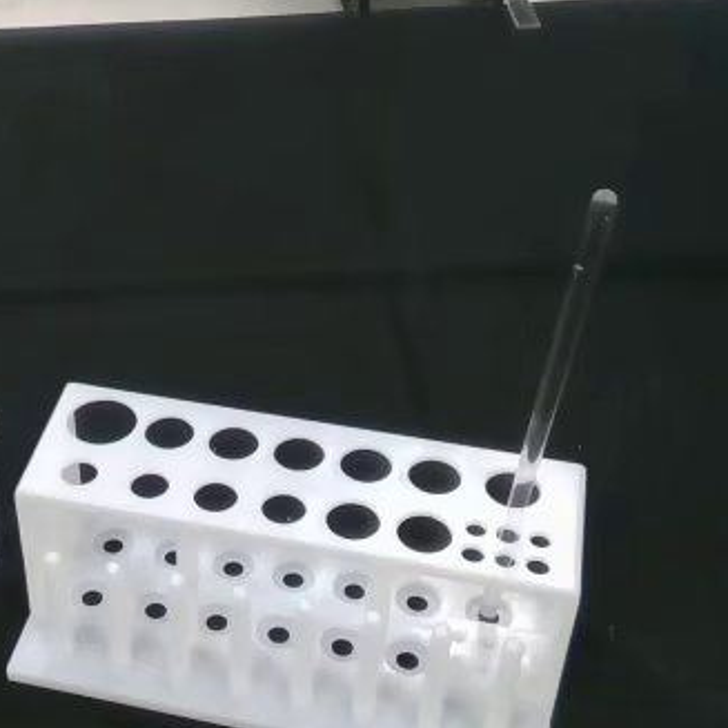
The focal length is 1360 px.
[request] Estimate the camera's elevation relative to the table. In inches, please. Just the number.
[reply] 19.7
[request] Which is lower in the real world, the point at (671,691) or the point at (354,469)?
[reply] point at (671,691)
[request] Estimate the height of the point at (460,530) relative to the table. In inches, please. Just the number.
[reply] 3.5
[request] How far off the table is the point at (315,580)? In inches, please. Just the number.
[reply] 2.6
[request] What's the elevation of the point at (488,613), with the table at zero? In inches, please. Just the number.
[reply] 2.6
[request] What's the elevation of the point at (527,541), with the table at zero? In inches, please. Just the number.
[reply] 3.5
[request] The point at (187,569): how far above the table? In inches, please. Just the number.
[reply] 2.3
